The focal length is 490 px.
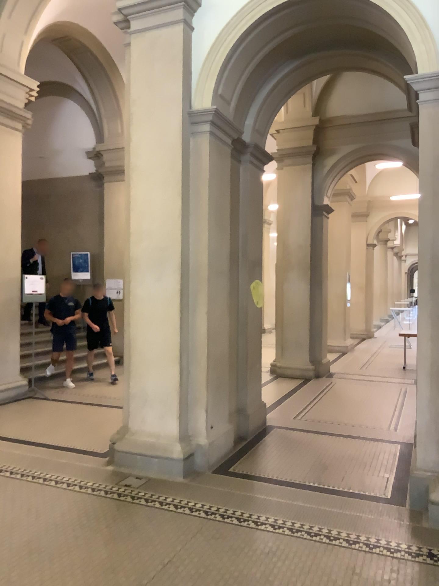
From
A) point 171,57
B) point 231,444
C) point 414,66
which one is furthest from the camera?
point 231,444

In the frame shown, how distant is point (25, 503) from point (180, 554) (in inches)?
53.5

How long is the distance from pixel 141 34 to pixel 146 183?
4.50 feet

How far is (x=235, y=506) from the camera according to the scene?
3.61 metres

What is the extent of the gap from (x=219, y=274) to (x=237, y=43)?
2.07 m

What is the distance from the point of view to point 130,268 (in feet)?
15.0

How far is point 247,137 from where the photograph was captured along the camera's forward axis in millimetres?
4855

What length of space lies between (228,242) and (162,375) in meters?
1.44

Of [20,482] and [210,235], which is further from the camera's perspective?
[210,235]

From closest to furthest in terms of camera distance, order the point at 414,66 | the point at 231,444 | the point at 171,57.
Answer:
1. the point at 414,66
2. the point at 171,57
3. the point at 231,444

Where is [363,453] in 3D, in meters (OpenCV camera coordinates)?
(1.38, 1.59, 4.68)

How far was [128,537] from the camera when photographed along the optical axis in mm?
3135

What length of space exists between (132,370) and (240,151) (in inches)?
93.3

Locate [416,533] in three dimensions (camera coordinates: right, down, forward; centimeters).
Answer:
(130, 163, 323)

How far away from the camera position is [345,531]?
3.25 metres

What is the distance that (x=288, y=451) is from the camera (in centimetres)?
477

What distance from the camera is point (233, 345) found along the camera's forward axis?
4859 mm

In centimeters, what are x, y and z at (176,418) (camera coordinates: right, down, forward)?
(-38, 118, 437)

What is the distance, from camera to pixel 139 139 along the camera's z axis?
4473 mm

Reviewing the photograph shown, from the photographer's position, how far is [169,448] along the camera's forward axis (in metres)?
4.32

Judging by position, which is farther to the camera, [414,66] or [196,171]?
[196,171]

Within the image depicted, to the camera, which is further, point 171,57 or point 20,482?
point 171,57

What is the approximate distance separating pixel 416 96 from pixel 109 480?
3884 mm
